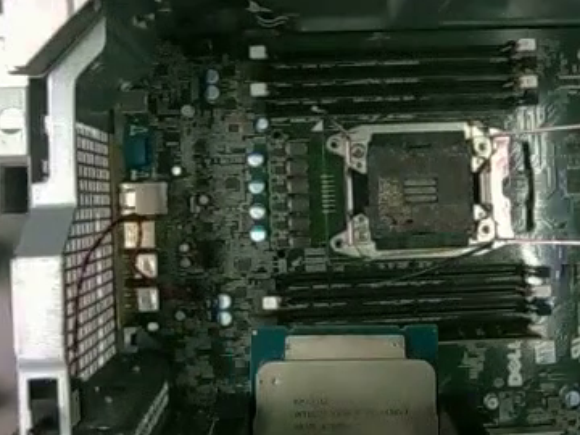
1. Which object has the greater depth, the point at (337, 410) or the point at (171, 210)?
The point at (171, 210)
2. How far away from the viewer does the point at (218, 187) sit?
Approximately 14.2 inches
3. Tell me the distance from the camera to the point at (198, 398).
Approximately 14.3 inches
4. How far off is the point at (398, 116) from whoever took this picture?
Approximately 14.1 inches
